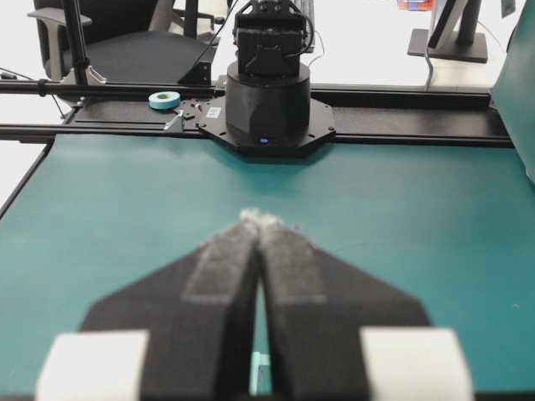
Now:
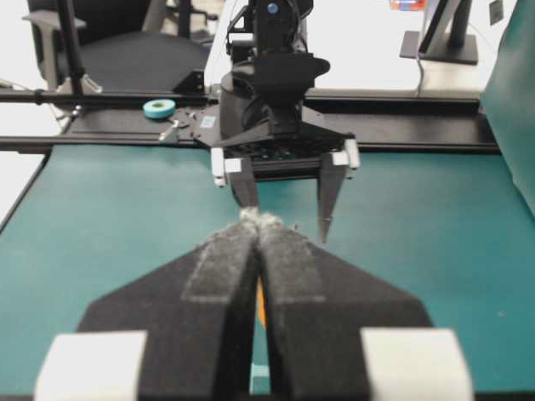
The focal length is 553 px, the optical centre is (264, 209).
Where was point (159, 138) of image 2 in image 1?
[164, 128]
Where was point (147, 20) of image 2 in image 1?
[154, 20]
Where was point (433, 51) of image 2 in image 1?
[441, 49]
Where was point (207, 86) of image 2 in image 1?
[213, 80]
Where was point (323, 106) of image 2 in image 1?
[331, 99]
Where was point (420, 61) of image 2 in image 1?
[429, 58]
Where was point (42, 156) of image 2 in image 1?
[44, 145]
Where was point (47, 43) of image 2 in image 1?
[52, 39]
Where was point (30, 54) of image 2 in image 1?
[36, 54]
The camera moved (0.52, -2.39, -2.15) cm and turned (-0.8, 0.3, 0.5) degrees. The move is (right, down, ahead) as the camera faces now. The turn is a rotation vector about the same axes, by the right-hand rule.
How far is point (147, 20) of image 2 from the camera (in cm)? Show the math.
Match in image 1: (154, 20)
Lens distortion: small
Corrected for the turn = (154, 20) rotated by (0.8, -0.3, -0.5) degrees = (149, 12)
Shift in y = 12 - 20 = -8 px, too small to triangulate
Depth by eye: about 208.7 cm
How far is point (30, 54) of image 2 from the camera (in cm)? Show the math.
Match in image 1: (36, 54)
Lens distortion: small
Corrected for the turn = (36, 54) rotated by (0.8, -0.3, -0.5) degrees = (30, 47)
Shift in y = 47 - 54 = -7 px, too small to triangulate
Depth by eye: about 185.2 cm
